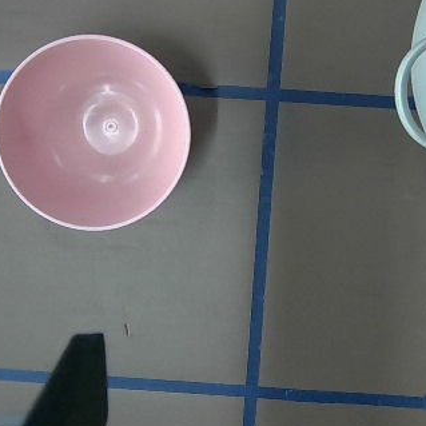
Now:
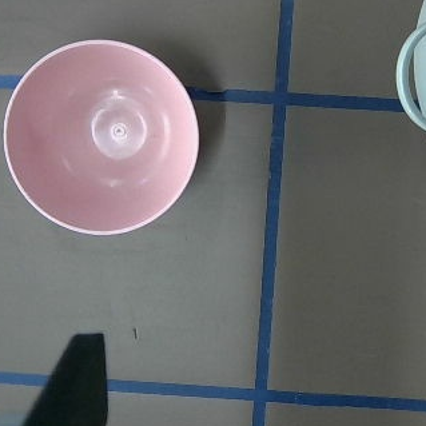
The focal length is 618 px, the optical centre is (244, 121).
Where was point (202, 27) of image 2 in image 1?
[194, 23]
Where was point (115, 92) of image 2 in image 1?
[107, 88]
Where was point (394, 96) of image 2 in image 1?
[389, 96]
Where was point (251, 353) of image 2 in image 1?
[242, 349]
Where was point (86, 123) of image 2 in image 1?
[77, 119]
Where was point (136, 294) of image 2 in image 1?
[128, 290]
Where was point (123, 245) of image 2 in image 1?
[114, 241]
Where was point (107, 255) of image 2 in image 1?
[98, 251]
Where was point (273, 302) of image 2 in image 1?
[264, 299]
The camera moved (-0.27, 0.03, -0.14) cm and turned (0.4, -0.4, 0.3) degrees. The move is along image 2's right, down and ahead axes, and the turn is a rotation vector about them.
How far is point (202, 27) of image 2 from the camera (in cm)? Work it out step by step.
In image 1: (194, 23)
Lens distortion: small
With the camera's turn undone = (194, 23) rotated by (-0.4, 0.4, -0.3) degrees = (198, 28)
Shift in x = 198 − 202 = -4 px, too small to triangulate
Depth by eye ≈ 46.9 cm
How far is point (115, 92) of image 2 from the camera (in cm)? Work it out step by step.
In image 1: (107, 88)
Lens distortion: small
With the camera's turn undone = (107, 88) rotated by (-0.4, 0.4, -0.3) degrees = (111, 93)
Shift in x = 111 − 115 = -4 px, too small to triangulate
Depth by eye ≈ 46.4 cm
